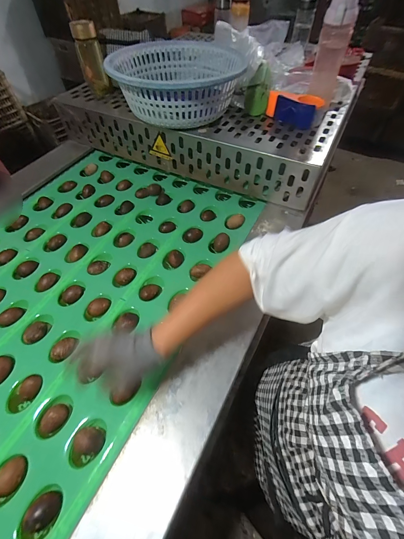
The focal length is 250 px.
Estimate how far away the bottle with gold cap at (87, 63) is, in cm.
79.8
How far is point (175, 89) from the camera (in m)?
0.66
